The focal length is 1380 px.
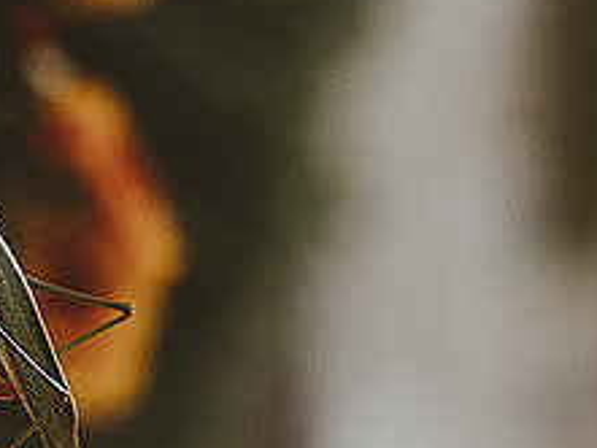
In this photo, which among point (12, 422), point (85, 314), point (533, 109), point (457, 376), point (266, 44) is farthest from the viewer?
point (533, 109)

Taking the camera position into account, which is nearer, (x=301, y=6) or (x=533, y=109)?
(x=301, y=6)

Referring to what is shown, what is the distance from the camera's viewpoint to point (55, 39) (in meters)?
0.41

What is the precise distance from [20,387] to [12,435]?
0.01m

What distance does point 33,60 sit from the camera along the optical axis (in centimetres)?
39

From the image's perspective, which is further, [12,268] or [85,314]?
[85,314]

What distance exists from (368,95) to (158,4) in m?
0.28

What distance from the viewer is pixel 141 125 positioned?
0.48m

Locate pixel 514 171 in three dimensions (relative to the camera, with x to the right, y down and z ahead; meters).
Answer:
(0.16, -0.04, 1.07)

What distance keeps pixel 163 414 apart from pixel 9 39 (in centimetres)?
18

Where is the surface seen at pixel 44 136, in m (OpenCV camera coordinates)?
(-0.07, -0.02, 0.37)

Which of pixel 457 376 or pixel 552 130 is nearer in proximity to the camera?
pixel 457 376

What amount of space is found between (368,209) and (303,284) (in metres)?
0.14

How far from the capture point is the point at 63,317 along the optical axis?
30 cm

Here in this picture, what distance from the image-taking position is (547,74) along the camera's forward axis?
114 centimetres

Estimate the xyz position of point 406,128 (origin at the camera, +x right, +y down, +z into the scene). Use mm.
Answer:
(63, -56, 821)

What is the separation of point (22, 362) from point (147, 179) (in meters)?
0.24

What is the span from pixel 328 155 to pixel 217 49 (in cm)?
9

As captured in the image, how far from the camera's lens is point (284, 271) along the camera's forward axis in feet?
1.89

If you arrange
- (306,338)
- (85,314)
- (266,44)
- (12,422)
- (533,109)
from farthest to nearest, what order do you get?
(533,109) > (306,338) > (266,44) > (85,314) > (12,422)

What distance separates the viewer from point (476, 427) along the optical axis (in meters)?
0.99

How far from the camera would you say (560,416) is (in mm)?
1248

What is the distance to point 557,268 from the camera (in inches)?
46.8
